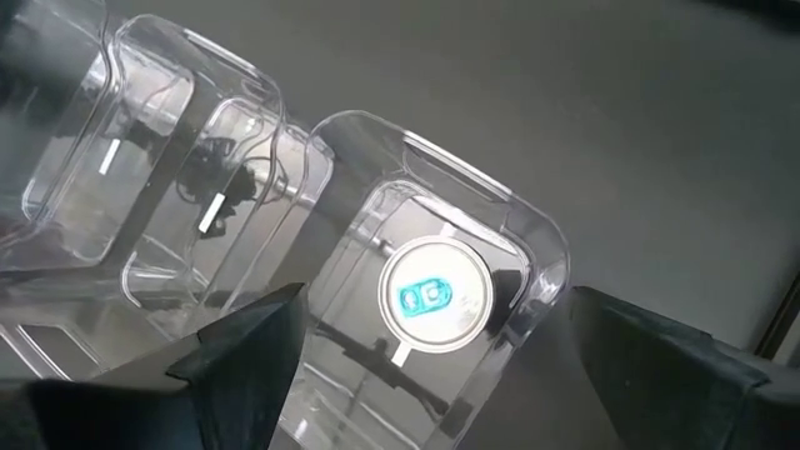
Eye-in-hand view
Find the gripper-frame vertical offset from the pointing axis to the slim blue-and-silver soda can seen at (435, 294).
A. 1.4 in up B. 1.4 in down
B

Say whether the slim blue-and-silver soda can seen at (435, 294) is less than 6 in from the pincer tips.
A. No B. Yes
B

